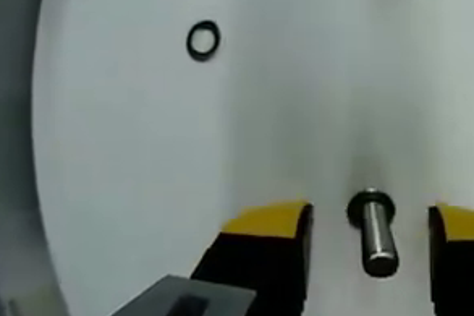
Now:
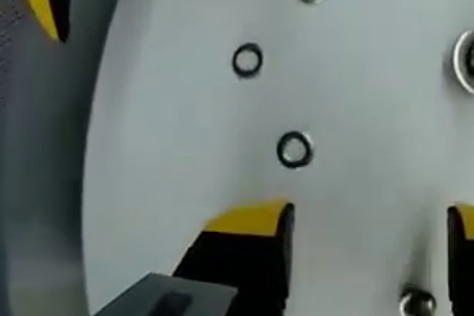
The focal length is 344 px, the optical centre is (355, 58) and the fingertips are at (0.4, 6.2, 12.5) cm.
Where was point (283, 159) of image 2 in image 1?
[193, 51]
